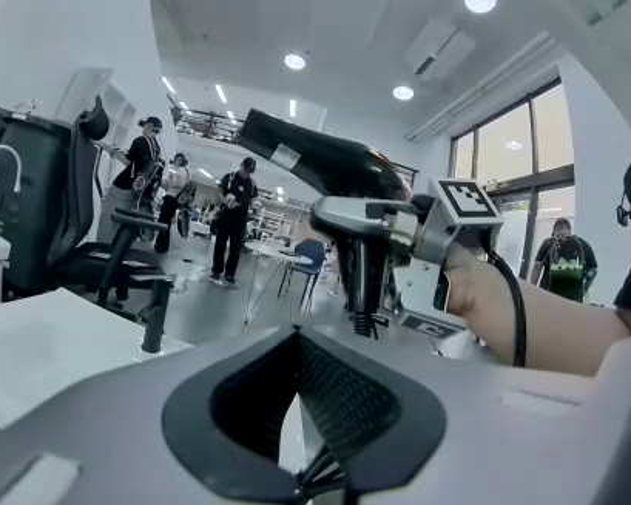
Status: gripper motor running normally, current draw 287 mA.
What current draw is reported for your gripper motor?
287 mA
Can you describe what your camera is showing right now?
I see a bright indoor space with a black hair dryer held up by a gripper device near a person's arm, my own dark gripper jaws at the bottom, and several people, chairs and tables in the background.
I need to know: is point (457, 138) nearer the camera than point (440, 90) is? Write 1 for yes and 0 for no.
0
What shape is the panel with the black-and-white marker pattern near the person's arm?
It is roughly square.
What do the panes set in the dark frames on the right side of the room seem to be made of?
They seem to be made of glass.
